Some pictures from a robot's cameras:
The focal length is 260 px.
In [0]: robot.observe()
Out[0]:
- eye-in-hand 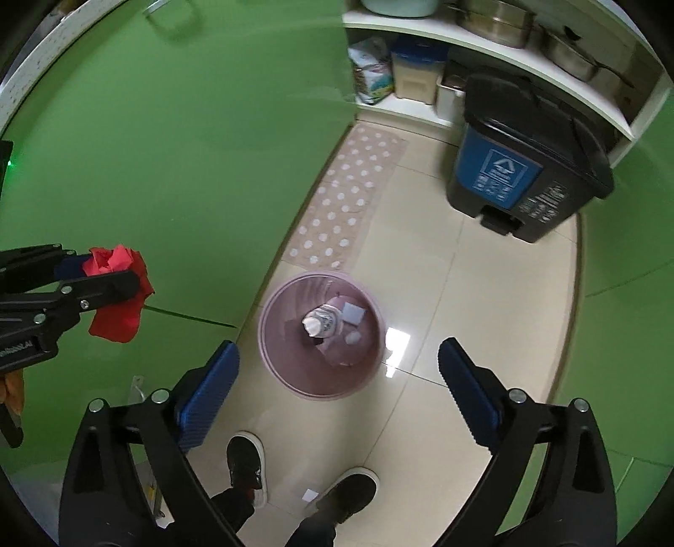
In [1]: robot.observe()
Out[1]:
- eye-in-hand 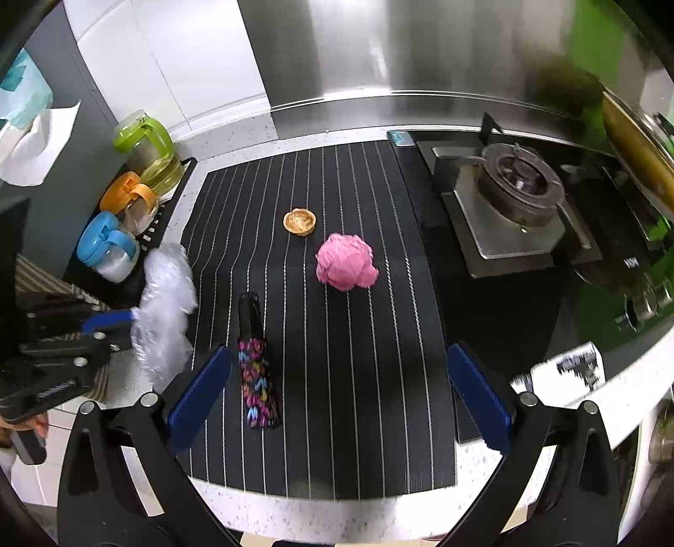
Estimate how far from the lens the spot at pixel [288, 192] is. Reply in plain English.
It's about 31.9 centimetres away.
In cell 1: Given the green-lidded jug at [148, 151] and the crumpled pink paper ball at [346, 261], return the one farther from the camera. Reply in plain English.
It would be the green-lidded jug.
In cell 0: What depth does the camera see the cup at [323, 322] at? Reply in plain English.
I'd estimate 52.5 centimetres.
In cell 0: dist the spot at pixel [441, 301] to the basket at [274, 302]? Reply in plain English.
Around 44.4 centimetres, point to point.
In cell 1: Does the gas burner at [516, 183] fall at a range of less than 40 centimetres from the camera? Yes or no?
Yes.
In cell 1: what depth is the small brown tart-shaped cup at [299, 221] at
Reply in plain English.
27.6 centimetres or so.
